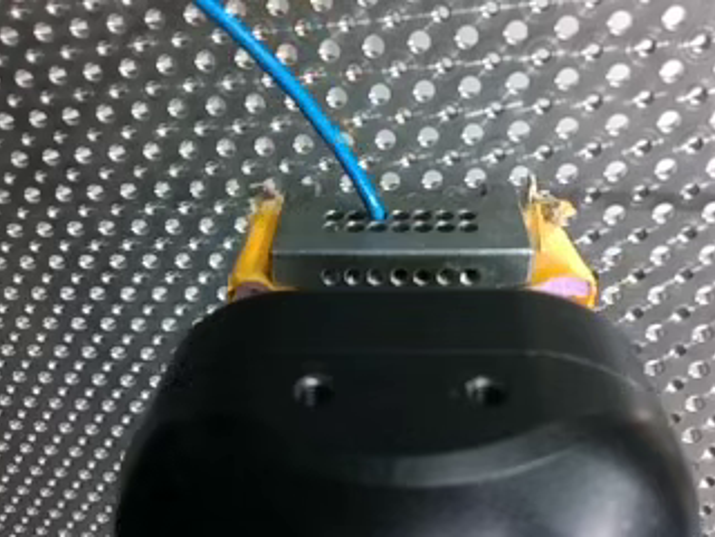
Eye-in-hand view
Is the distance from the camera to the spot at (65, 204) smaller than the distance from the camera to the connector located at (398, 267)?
No.
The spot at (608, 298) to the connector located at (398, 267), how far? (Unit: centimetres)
Around 23 cm.
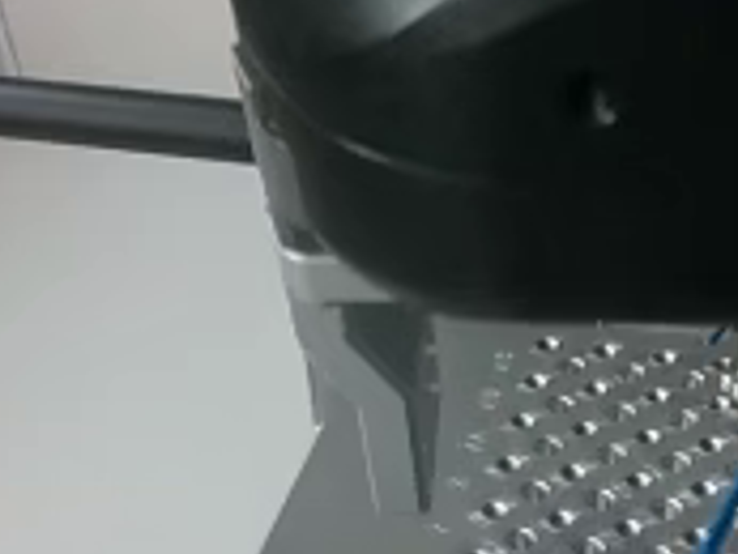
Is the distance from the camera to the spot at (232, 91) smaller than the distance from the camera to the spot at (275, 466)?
No.
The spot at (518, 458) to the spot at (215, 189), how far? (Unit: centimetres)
Around 155 cm.
